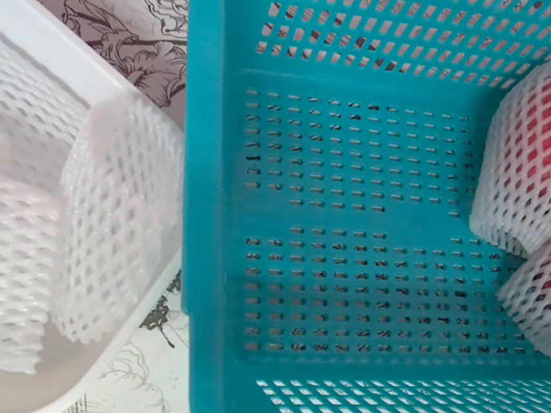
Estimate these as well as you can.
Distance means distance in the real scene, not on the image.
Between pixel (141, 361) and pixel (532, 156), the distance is 27 cm.
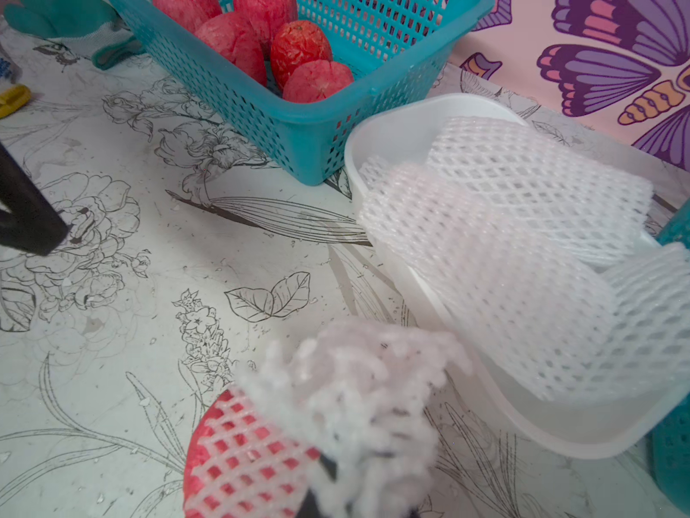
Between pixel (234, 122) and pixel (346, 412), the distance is 29 cm.
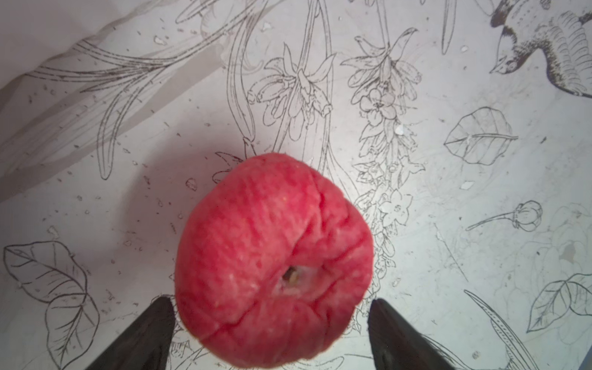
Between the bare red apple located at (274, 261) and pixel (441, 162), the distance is 13 cm.
